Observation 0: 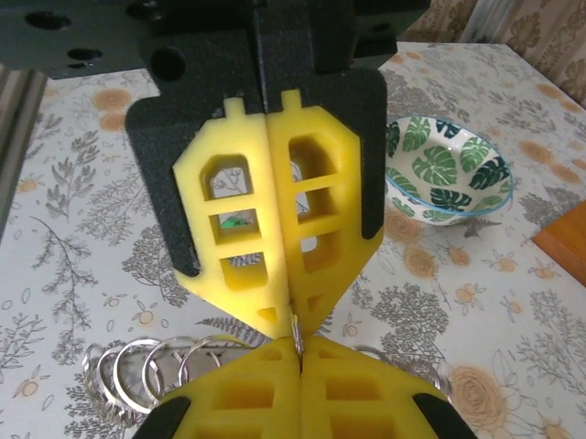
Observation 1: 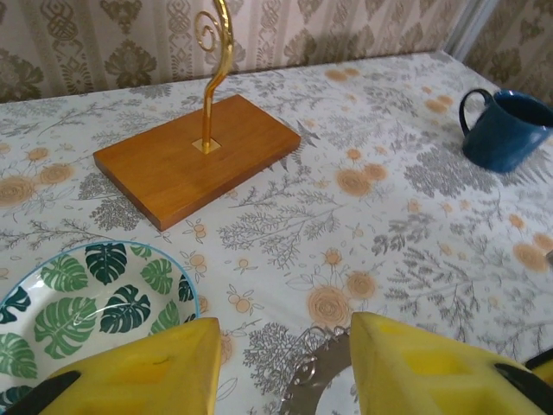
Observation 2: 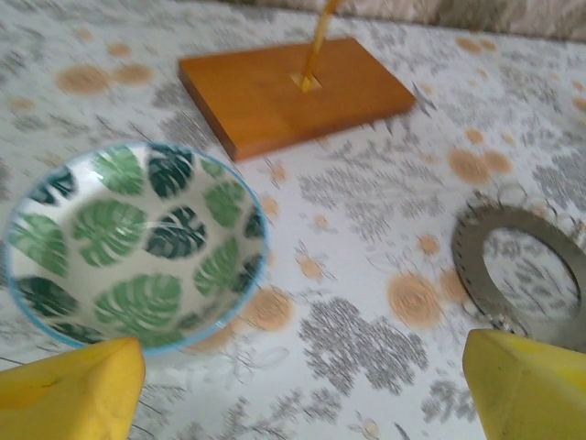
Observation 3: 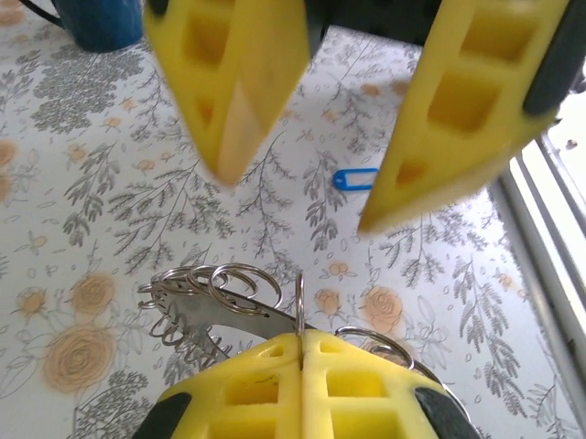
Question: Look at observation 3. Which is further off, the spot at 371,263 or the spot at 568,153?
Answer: the spot at 568,153

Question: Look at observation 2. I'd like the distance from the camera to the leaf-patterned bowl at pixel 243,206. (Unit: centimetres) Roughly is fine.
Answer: approx. 21 cm

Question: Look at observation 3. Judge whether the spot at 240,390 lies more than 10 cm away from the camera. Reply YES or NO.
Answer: NO

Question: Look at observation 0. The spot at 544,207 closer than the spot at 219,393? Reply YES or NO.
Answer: NO

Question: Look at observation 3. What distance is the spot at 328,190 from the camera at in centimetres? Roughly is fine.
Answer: approx. 31 cm

